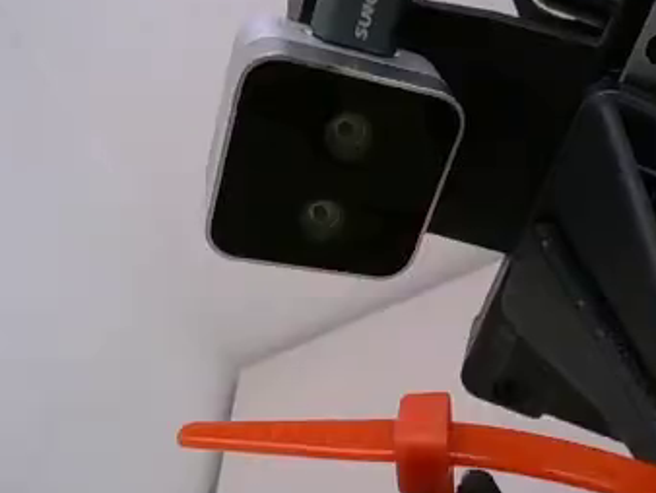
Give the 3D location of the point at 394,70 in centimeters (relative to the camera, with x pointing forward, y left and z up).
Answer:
(13.8, -1.2, 3.2)

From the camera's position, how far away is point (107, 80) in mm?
886

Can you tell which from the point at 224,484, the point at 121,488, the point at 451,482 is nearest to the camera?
the point at 451,482

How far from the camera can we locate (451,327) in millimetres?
875

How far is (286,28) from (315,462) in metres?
0.681

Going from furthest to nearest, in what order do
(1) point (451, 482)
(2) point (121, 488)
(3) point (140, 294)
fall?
1. (3) point (140, 294)
2. (2) point (121, 488)
3. (1) point (451, 482)

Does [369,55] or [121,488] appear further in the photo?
[121,488]

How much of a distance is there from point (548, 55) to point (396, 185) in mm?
41

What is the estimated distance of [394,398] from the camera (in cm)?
80.0

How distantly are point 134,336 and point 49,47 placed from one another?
0.328 metres

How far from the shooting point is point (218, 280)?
98.1cm

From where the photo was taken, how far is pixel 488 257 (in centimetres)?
95.4

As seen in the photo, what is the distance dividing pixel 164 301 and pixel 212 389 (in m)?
0.120

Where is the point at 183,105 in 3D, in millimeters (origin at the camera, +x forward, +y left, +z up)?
(894, 160, 160)

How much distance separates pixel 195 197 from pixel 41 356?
1.013 feet

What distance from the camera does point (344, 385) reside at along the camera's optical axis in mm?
872

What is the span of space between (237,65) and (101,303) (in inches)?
28.07

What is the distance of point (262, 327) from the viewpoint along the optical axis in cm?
100.7

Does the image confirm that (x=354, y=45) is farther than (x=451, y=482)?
Yes

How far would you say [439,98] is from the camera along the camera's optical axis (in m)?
0.137

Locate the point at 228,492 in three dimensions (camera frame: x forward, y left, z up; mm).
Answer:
(802, 100, -252)

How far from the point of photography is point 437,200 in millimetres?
163

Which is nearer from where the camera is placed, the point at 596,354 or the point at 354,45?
the point at 596,354
